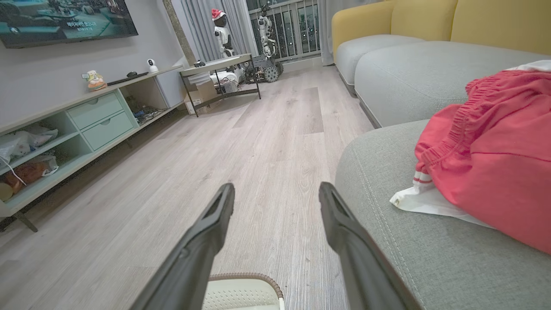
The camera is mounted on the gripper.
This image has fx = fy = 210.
Input: From the viewpoint of this shot, is the point at <233, 60> under 4.9 meters away?
Output: yes
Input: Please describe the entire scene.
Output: The scene is a living room with a light wood-look floor, viewed past two dark gripper fingers. A grey and yellow sofa with reddish-pink fabric lying on it stands on the right, while a low cabinet stands beneath a wall-mounted screen on the left. In the background are a small table, wheeled robotic equipment and grey curtains beside a railing.
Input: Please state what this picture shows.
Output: The picture shows a living room viewed from between two dark gripper fingers, with a sofa on the right and a low cabinet on the left.
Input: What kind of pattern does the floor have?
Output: Wood-grain planks
